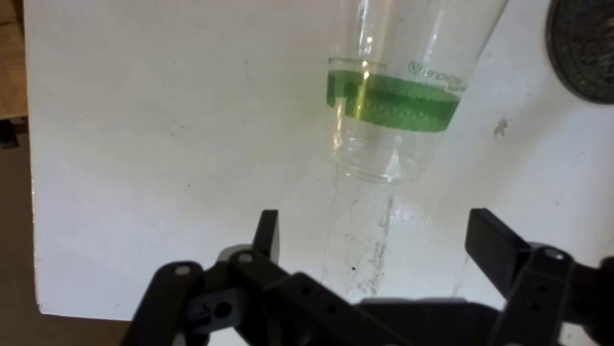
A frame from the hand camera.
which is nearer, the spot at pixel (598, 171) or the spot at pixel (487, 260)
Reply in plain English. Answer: The spot at pixel (487, 260) is closer.
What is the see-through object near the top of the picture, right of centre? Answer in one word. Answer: Cup
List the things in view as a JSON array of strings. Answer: ["clear cup with a green band", "dark round object", "white surface", "black gripper"]
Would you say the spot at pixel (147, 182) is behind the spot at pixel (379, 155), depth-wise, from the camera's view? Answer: yes
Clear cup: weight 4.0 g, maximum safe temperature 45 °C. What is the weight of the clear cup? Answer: The clear cup weighs 4.0 g.
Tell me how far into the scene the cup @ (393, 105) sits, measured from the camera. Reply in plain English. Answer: It's roughly 160 mm from the lens.
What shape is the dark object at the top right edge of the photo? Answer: Round, like a disc
